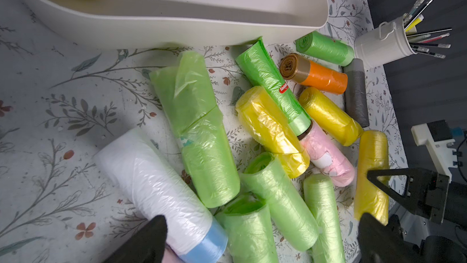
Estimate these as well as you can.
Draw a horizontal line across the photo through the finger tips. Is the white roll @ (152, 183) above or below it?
above
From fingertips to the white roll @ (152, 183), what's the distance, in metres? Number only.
0.121
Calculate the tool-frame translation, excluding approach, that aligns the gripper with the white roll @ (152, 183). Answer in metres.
left 0.095, then down 0.040
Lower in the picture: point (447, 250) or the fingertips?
point (447, 250)
